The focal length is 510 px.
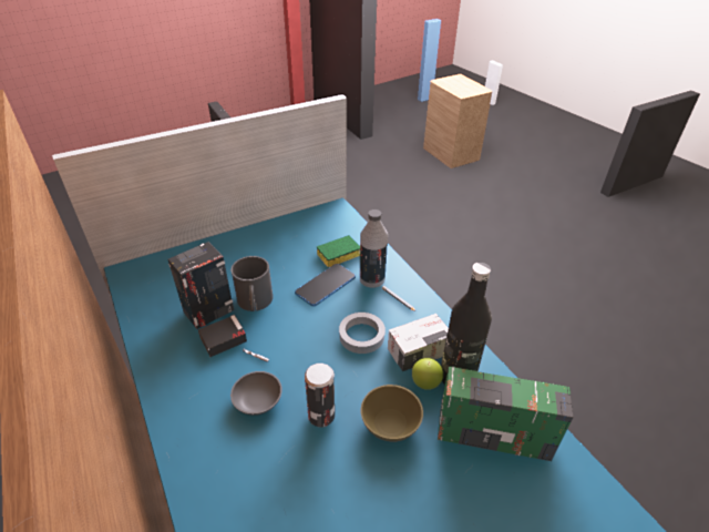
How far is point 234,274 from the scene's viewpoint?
1.204m

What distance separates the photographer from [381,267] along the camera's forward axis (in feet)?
4.106

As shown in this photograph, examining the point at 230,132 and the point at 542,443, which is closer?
the point at 542,443

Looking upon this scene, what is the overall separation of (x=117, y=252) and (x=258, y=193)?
400 millimetres

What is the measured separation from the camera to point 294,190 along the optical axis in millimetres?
1491

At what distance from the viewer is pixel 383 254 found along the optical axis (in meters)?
1.229

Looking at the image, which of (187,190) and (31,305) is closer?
(31,305)

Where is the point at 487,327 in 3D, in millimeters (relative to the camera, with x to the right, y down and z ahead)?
(246, 113, 941)

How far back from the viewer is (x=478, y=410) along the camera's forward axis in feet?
2.895

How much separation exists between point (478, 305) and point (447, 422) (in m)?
0.220

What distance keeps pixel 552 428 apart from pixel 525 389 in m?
0.077

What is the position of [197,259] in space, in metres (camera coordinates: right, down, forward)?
(-0.339, -0.013, 1.102)

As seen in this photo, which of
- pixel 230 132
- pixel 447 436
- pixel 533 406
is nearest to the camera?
pixel 533 406

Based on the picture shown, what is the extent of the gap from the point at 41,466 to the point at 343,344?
727 mm

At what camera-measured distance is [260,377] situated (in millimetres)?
1053

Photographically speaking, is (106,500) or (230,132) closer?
(106,500)

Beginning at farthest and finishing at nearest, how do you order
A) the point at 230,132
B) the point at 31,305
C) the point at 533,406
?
the point at 230,132 → the point at 533,406 → the point at 31,305

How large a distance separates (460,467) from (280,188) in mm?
894

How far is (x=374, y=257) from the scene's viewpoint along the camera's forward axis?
1.222 meters

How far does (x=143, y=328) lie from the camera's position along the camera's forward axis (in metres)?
1.174

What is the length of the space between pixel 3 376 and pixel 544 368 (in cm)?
193.1

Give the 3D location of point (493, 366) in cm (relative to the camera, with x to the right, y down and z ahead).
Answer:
(30.0, 21.6, 109.9)

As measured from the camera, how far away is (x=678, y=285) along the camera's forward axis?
7.976ft
